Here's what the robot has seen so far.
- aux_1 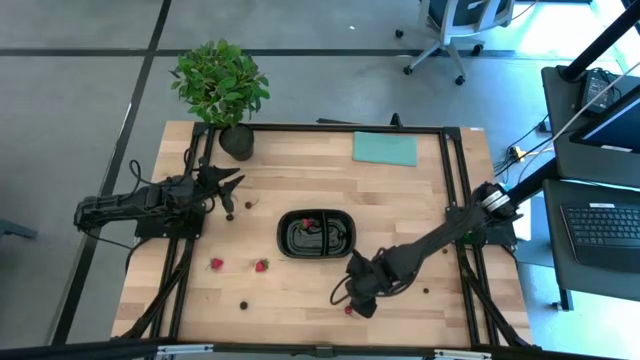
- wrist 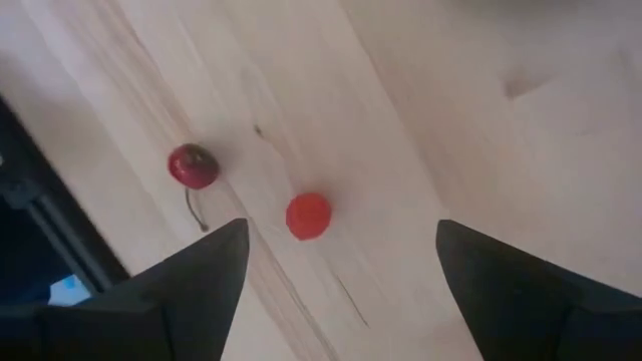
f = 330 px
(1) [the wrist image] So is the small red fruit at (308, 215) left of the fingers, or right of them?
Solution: I'd say left.
